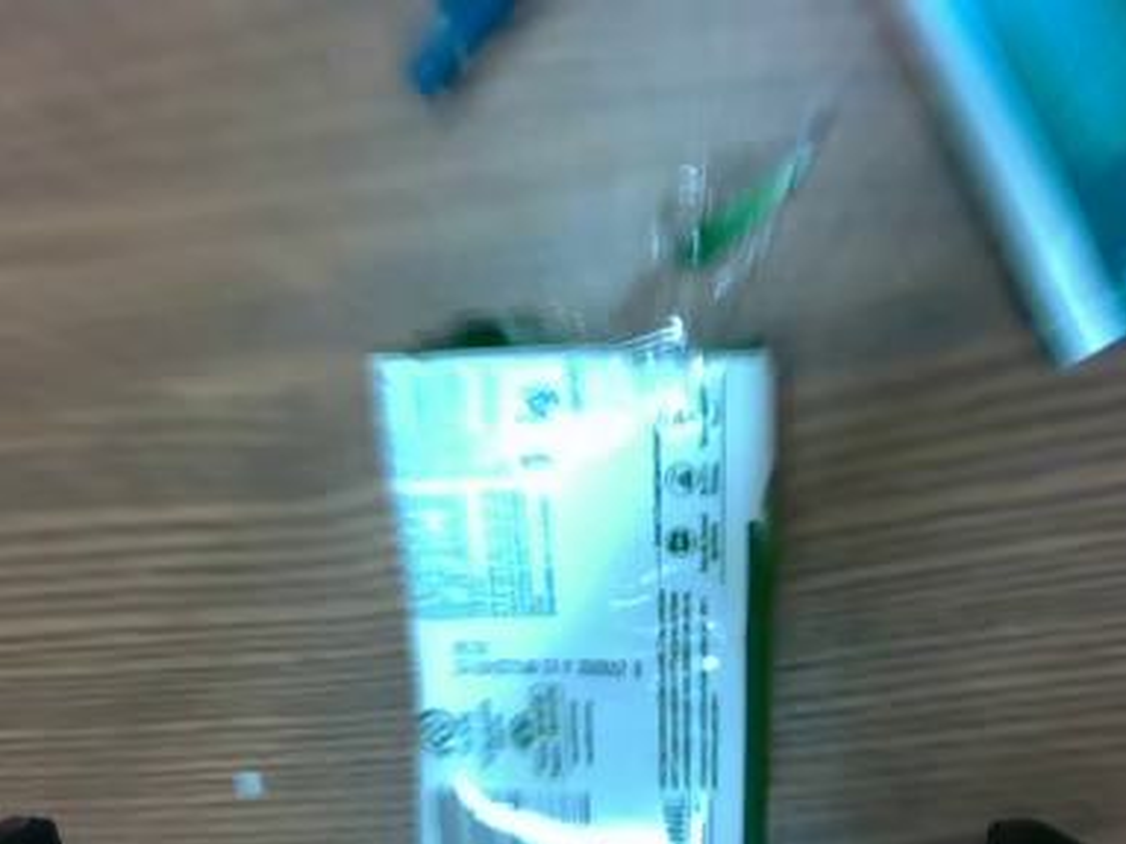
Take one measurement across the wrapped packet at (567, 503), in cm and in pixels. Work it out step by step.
Actual size ≈ 5.8 cm
Edges: (390, 489), (768, 520)
Size in pixels = √((768 - 390)² + (520 - 489)²) = 379 px
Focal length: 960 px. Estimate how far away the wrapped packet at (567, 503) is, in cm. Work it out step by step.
Distance from the camera = focal length × actual size / size in pixels = 960 × 5.8 / 379 = 14.7 cm
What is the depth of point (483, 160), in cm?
16.2
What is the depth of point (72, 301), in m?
0.18
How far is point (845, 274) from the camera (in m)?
0.15
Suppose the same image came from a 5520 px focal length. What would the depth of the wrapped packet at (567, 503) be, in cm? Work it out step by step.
Distance from the camera = focal length × actual size / size in pixels = 5520 × 5.8 / 379 = 84.5 cm
